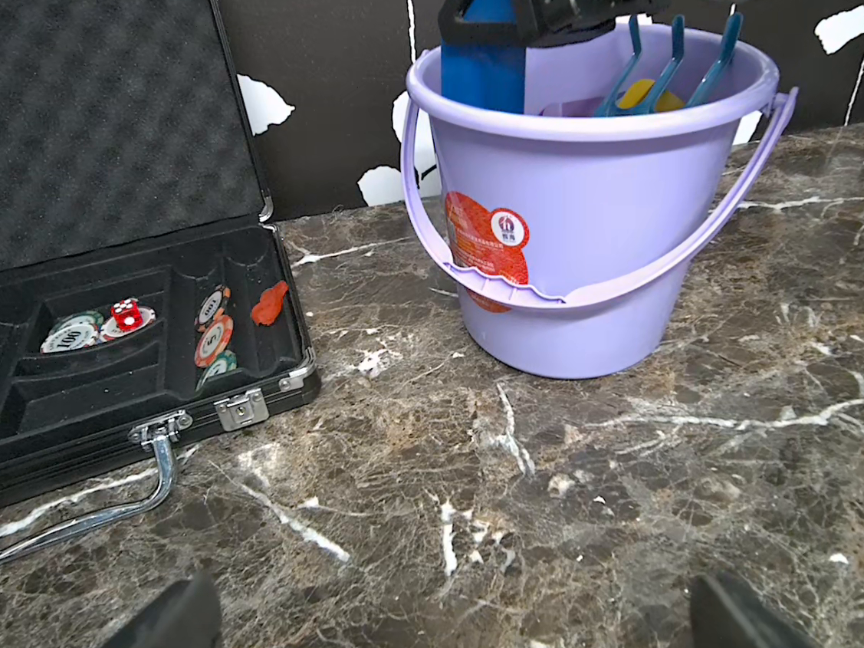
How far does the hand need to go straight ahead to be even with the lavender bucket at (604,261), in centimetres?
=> 20.2
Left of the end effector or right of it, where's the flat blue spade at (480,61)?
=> right
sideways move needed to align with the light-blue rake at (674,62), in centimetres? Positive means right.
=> 14.6
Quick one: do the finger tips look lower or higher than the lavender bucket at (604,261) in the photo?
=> lower
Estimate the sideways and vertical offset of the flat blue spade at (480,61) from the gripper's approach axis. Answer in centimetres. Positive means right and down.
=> (1.6, -7.3)
